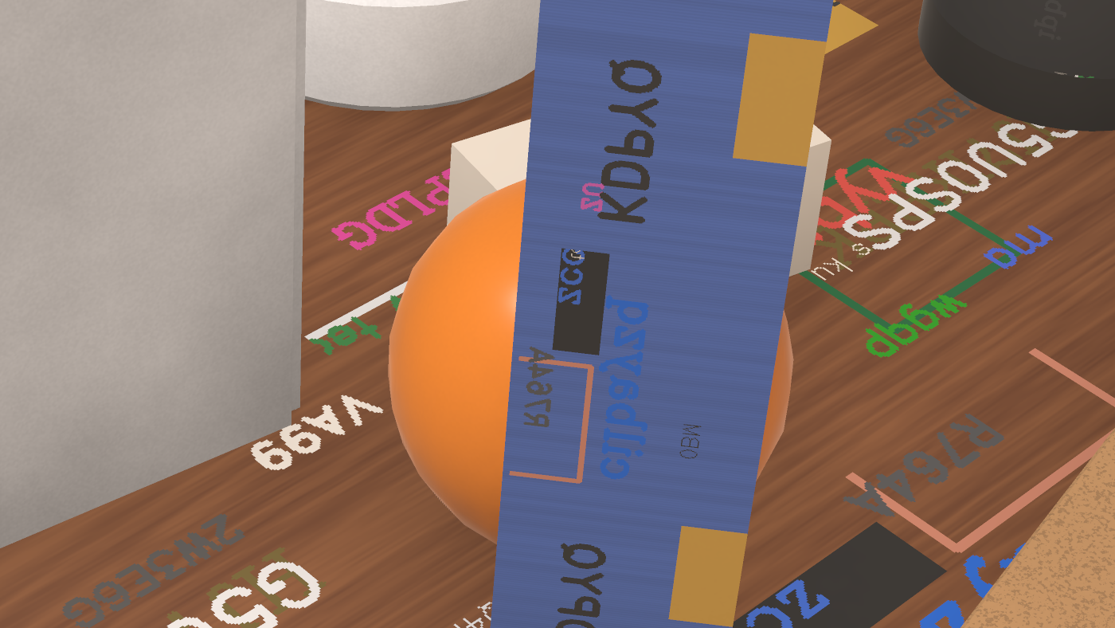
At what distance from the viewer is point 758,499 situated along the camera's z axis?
533 mm

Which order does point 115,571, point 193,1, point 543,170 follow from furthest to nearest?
1. point 115,571
2. point 193,1
3. point 543,170

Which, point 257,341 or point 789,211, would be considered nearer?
point 789,211

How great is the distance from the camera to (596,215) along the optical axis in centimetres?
38.0

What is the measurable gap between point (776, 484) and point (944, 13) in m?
0.158

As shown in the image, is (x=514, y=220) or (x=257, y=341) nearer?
(x=514, y=220)

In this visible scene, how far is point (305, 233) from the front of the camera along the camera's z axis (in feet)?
1.928

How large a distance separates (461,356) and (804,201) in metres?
0.124

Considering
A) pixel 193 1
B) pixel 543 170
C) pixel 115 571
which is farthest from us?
pixel 115 571

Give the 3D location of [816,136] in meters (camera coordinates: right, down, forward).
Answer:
(0.054, -0.037, 0.569)

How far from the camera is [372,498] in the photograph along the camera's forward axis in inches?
20.68

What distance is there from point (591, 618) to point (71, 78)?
125 mm

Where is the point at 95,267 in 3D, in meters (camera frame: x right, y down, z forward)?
(-0.082, -0.008, 0.483)

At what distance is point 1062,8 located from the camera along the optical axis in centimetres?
61.9

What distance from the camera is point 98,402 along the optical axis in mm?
502

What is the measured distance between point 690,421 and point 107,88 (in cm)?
12.5

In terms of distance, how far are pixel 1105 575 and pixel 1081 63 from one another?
6.87 inches

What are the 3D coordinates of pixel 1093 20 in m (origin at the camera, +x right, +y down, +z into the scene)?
(0.122, -0.067, 0.619)

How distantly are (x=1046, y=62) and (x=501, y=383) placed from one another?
21.0 centimetres

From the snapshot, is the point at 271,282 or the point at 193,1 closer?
the point at 193,1

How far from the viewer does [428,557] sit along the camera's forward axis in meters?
0.514

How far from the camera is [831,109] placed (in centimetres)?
63.8

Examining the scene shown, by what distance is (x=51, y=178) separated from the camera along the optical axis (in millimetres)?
464
